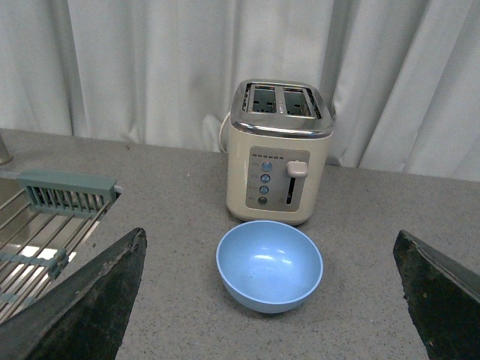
left or right of the gripper, the cream toaster at pixel (280, 127)? Answer: right
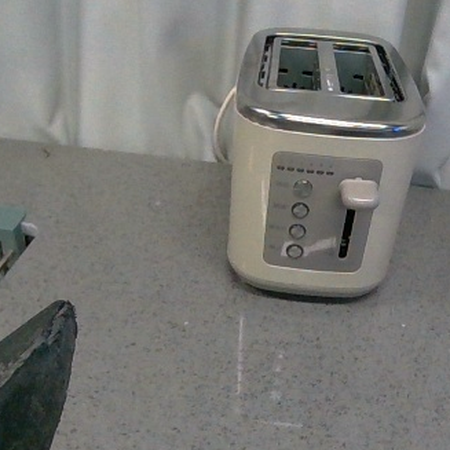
left or right of the gripper, the cream toaster at pixel (328, 123)? Answer: right
